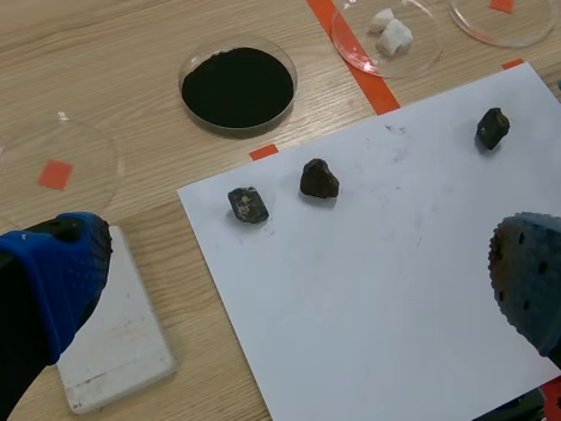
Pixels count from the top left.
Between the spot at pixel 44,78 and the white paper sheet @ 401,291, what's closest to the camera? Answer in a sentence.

Of the spot at pixel 44,78 and the white paper sheet @ 401,291, the lower depth value goes to the white paper sheet @ 401,291.

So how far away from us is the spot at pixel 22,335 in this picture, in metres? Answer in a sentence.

The distance between the lens and the spot at pixel 22,335 is 0.079 m.

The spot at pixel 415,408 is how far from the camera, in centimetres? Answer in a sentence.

The estimated depth of the spot at pixel 415,408 from the camera is 27.4 cm.

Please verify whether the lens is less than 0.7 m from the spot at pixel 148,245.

Yep

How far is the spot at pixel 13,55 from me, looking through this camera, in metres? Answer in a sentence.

The spot at pixel 13,55 has a depth from the camera of 0.371 m.

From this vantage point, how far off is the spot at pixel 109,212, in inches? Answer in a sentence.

Measured from the camera, the spot at pixel 109,212 is 12.5 in away.

